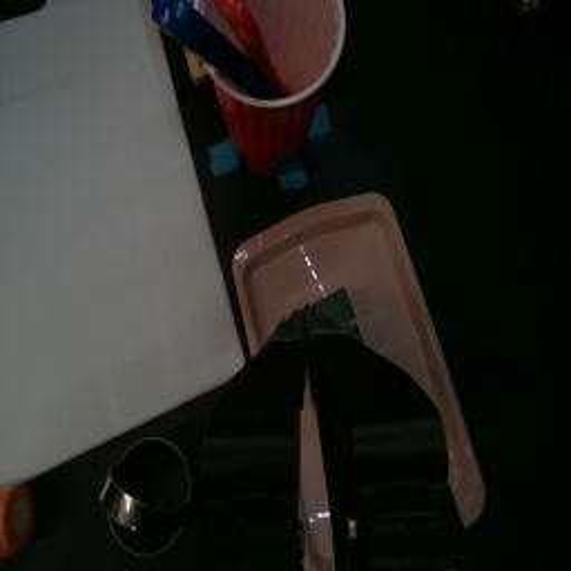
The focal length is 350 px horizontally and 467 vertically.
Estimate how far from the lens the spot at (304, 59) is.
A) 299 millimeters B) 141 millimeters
A
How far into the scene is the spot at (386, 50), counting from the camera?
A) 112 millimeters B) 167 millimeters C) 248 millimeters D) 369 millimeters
D
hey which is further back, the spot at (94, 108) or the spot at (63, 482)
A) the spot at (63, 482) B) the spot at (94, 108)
B
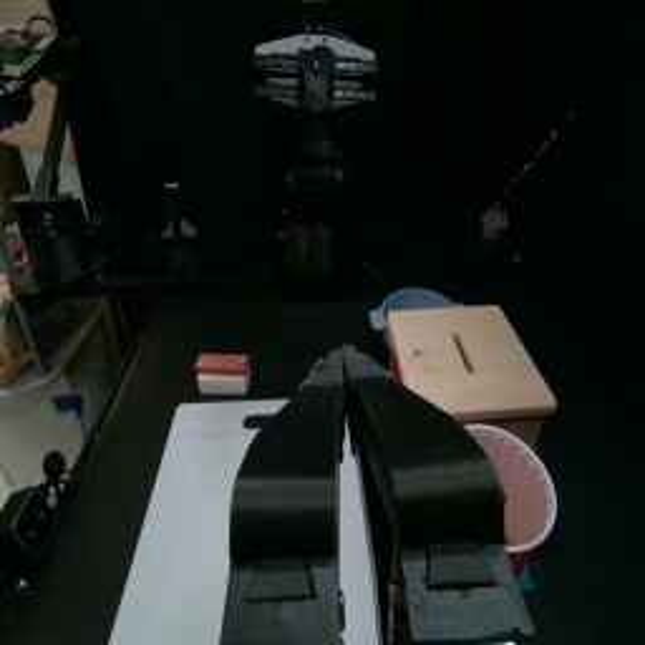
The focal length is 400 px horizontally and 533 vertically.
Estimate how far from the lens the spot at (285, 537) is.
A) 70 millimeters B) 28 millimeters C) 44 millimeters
A
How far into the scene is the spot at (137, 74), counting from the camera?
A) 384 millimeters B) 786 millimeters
B
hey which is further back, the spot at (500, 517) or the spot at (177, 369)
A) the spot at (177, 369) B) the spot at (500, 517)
A
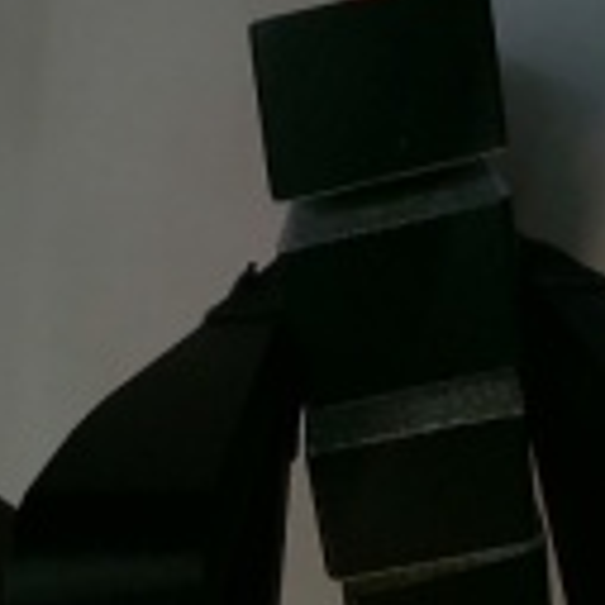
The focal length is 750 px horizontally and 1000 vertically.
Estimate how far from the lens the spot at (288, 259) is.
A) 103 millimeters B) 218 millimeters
A
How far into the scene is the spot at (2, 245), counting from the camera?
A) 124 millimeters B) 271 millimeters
B
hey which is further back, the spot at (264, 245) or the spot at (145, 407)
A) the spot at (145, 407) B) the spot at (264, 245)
B
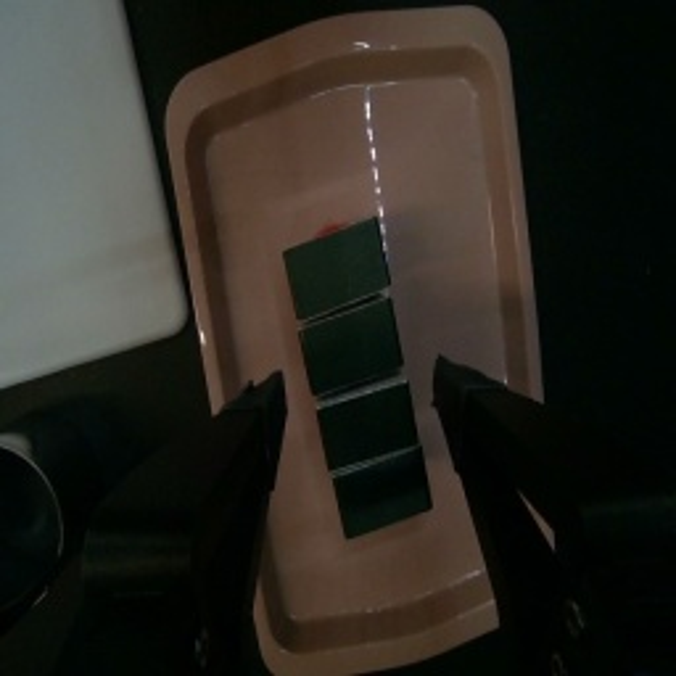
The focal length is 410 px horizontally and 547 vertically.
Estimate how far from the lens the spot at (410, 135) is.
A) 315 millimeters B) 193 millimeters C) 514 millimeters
B
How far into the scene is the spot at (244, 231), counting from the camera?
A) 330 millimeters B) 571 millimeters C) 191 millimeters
C
